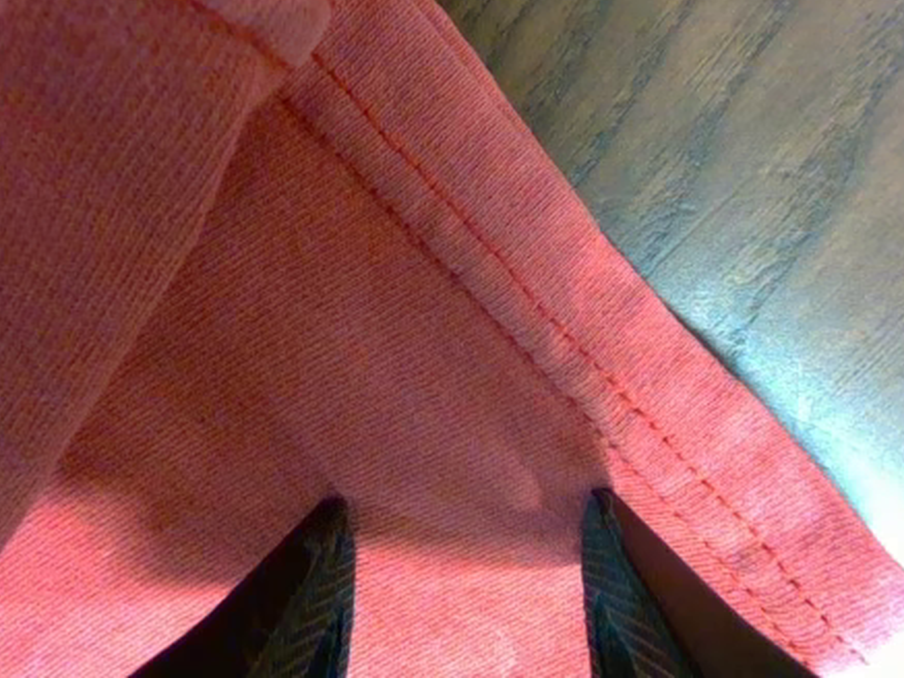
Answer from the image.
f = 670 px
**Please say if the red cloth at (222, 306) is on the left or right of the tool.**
That's left.

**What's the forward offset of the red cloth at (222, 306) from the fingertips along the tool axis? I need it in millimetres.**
Still 6 mm.

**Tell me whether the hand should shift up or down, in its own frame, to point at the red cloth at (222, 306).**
You'd move up.

